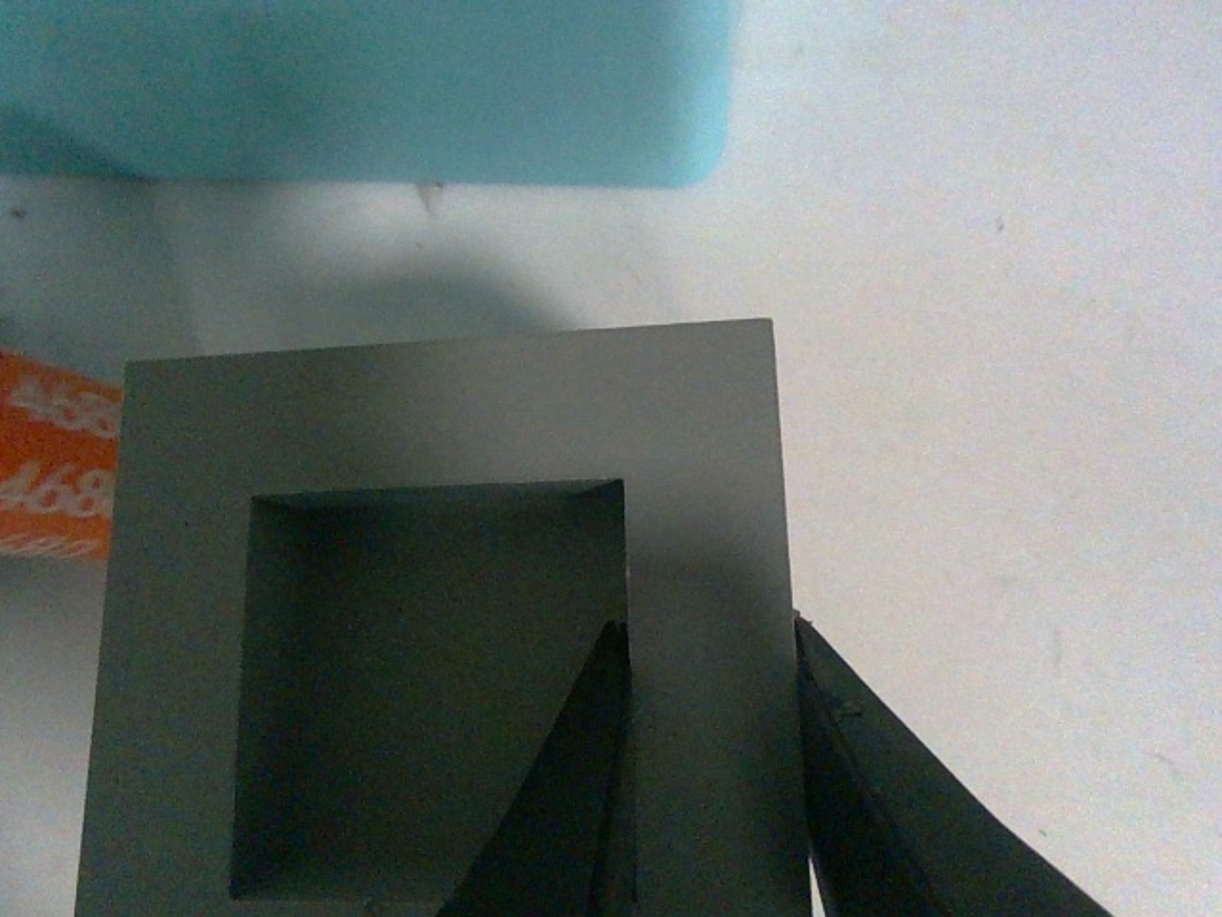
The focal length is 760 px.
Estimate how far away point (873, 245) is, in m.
0.199
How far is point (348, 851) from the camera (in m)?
0.102
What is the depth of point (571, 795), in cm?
6.9
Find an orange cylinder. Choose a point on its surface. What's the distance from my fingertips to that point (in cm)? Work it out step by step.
Where the fingertips would meet: at (671, 638), depth ~ 10.0 cm
Orange cylinder: at (58, 415), depth ~ 16.1 cm
Ahead = object depth - fingertip depth = 16.1 - 10.0 = 6.1 cm
Right of the fingertips ~ -12.6 cm
Down from the fingertips ~ -3.4 cm
Straight-line distance = sqrt(ahead**2 + right**2 + down**2) = sqrt(6.1**2 + (-12.6)**2 + (-3.4)**2) = 14.4 cm
